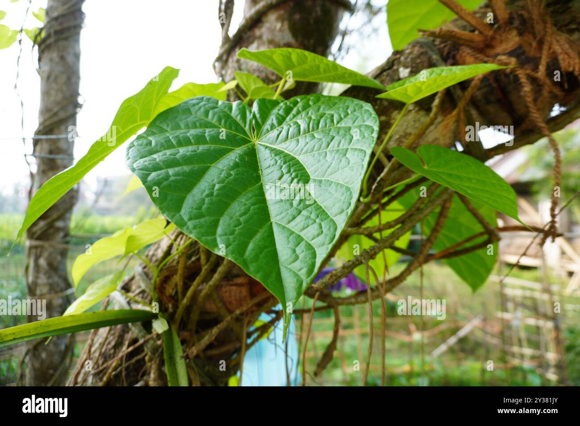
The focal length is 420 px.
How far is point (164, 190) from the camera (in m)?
0.198
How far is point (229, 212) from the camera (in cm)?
19.2
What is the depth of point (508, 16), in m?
0.307
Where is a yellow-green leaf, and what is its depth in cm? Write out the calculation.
Location: (104, 145)
Edges: (15, 239), (177, 71)
Span in pixels = sqrt((177 - 15)**2 + (239 - 71)**2) = 233 px
Real span ~ 14.0 cm
Depth = focal length * real span / span in pixels = 420 * 14.0 / 233 = 25.2 cm
